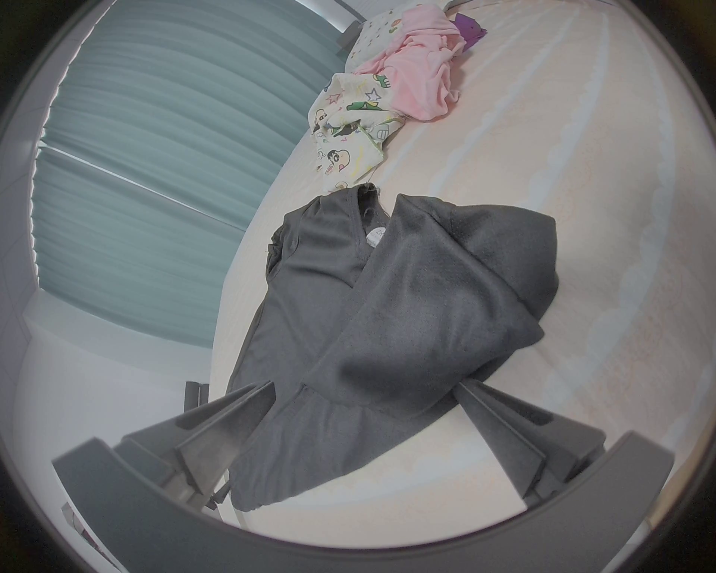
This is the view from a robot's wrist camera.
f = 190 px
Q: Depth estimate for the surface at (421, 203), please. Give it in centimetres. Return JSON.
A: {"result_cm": 10.8}
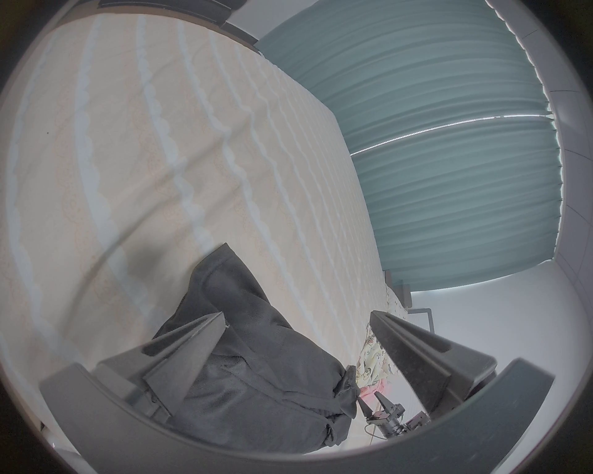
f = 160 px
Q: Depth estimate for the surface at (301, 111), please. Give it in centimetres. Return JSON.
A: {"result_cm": 43.7}
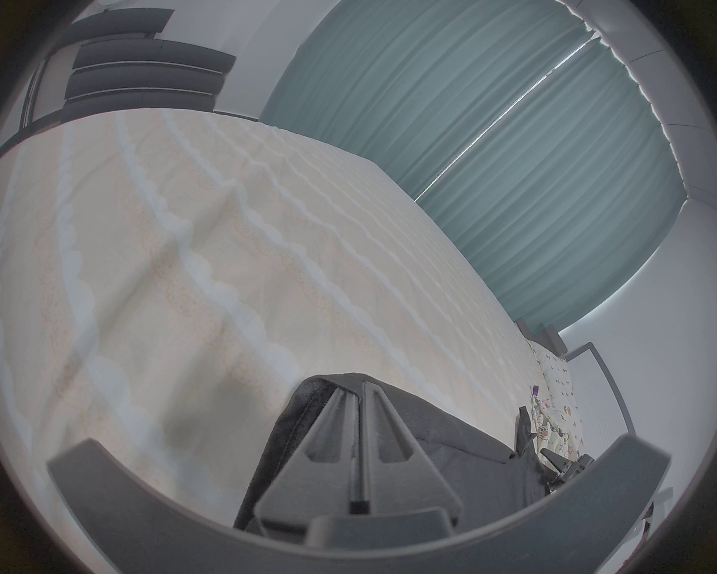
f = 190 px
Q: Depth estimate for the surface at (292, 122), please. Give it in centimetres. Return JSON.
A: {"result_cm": 146.7}
